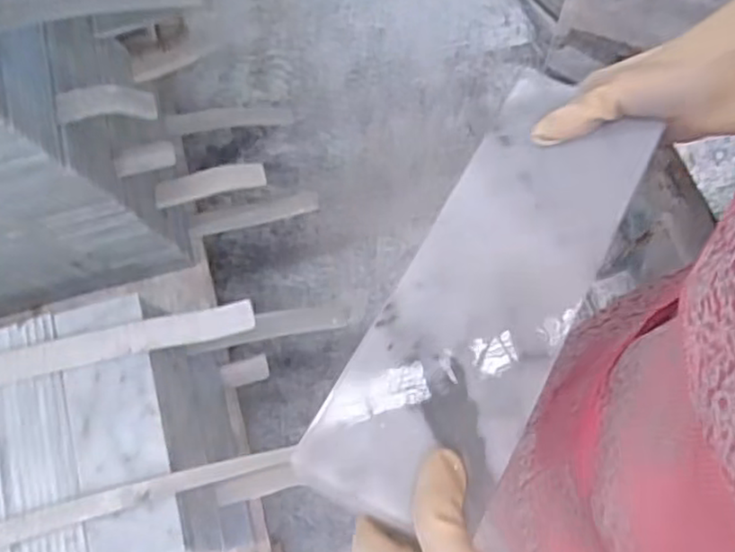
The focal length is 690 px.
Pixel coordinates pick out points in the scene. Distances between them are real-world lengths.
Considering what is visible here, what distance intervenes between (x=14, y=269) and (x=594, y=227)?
0.805m

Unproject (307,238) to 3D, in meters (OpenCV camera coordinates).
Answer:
(-0.112, -0.068, 1.342)

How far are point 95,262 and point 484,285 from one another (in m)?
0.736

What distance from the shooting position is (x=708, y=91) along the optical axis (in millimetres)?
428

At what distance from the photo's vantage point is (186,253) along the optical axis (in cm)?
104.2

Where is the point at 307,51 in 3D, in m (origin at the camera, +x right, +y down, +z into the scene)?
(-0.120, -0.453, 1.486)

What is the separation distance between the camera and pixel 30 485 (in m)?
0.758

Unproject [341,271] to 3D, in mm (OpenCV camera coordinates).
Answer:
(-47, -7, 1315)

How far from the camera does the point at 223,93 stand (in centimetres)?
147.6

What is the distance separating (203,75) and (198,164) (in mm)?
207

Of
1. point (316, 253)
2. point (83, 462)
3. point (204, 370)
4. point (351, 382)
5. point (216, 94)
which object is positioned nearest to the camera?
point (351, 382)

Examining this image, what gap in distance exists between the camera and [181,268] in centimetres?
107.0

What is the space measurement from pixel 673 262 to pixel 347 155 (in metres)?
0.647

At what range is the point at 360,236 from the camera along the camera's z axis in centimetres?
133.6

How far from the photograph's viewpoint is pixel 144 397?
0.790 meters

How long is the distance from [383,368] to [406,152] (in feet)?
3.449

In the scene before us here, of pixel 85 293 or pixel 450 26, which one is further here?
pixel 450 26

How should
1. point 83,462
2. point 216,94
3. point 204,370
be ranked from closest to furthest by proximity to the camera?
point 83,462, point 204,370, point 216,94

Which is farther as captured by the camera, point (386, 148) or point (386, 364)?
point (386, 148)

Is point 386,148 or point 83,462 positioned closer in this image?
point 83,462

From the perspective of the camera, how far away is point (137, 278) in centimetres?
105.1

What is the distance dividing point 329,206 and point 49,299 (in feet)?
1.737

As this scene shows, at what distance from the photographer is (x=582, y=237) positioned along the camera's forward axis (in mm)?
415
